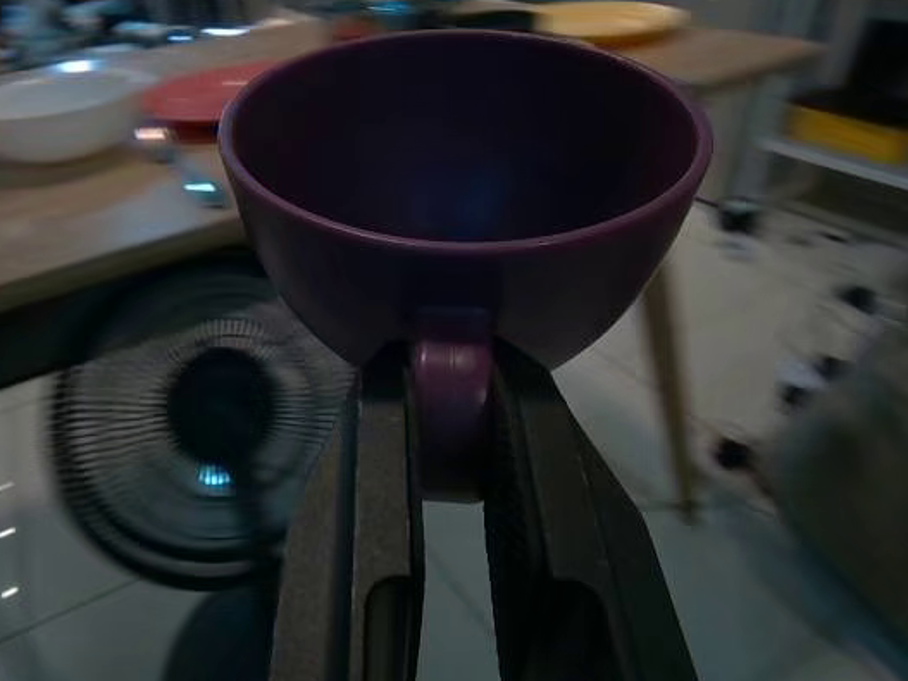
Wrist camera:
**Is the purple cup small enough across to fit a 18 centimetres opening? Answer yes or no.**
Yes.

**For this image, determine the depth of the purple cup.**
Its depth is about 17.7 centimetres.

